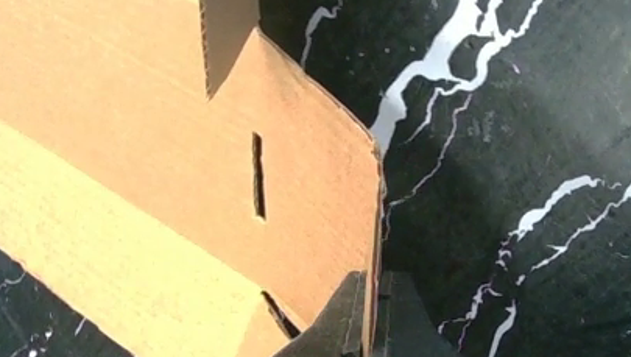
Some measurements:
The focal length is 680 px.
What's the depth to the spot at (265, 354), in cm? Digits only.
22.0
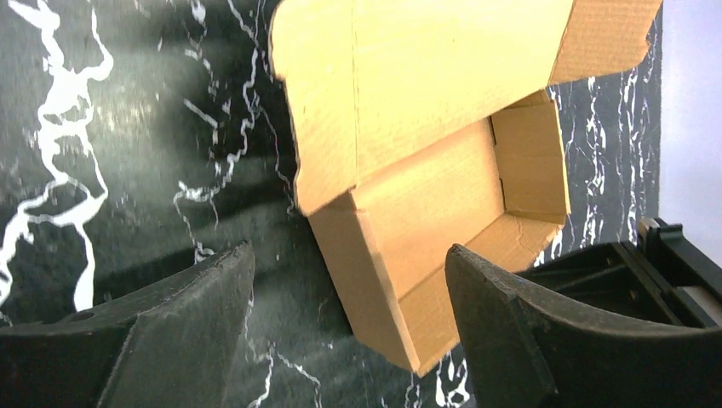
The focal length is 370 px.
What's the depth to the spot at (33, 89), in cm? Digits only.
13.1
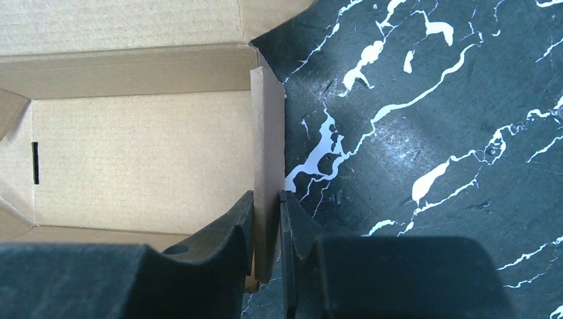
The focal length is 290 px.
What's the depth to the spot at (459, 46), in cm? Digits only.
14.3
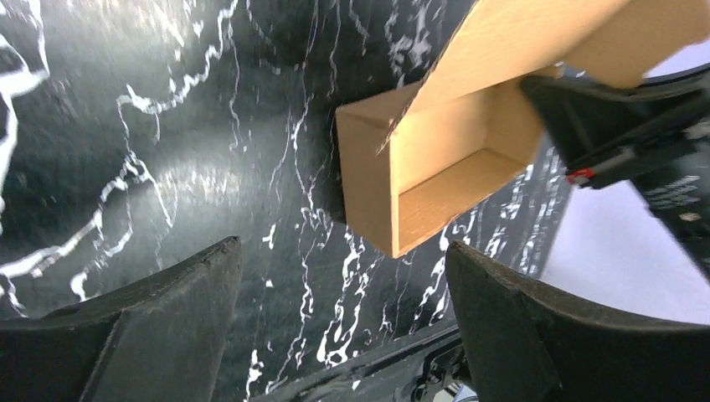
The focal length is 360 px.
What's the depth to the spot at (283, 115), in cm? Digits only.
21.2
